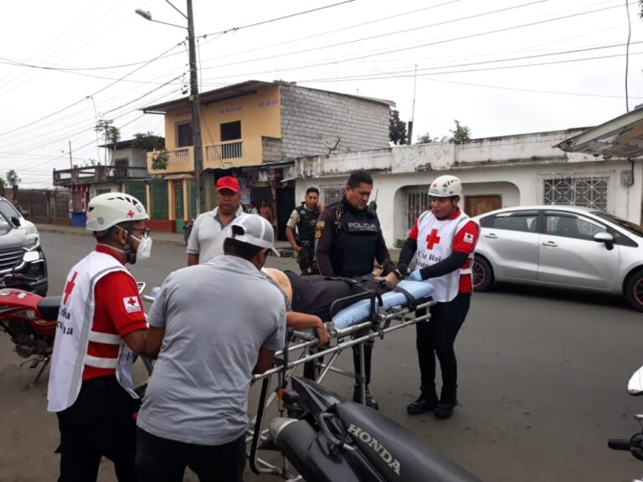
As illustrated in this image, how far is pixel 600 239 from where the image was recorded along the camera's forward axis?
7.59 m

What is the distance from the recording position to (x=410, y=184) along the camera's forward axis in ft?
50.1

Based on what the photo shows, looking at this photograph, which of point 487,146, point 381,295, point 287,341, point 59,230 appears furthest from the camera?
point 59,230

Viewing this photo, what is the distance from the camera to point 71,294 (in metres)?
2.17

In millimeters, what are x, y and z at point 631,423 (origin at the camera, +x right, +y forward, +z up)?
(2349, 3799, -1385)

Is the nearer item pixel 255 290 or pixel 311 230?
pixel 255 290

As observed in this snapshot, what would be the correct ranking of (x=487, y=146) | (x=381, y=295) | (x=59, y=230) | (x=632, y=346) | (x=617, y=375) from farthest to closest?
(x=59, y=230) → (x=487, y=146) → (x=632, y=346) → (x=617, y=375) → (x=381, y=295)

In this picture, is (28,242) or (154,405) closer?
(154,405)

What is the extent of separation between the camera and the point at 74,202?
32031 millimetres

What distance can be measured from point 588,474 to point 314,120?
65.4 feet

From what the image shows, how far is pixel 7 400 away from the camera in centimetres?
439

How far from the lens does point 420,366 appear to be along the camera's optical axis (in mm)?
4039

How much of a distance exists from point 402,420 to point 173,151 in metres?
22.3

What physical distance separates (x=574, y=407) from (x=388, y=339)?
2.36 metres

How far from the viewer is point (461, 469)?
6.26ft

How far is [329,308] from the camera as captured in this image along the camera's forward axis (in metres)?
3.26

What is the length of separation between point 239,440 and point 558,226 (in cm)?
760

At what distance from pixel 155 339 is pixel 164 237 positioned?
2039 cm

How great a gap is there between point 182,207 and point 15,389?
20.1m

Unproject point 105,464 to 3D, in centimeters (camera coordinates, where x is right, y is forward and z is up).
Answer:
(-143, 334, -149)

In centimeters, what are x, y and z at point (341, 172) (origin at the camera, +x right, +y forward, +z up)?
(66, 1686, 229)

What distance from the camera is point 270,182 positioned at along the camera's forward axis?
64.8 ft

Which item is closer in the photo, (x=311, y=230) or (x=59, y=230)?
(x=311, y=230)
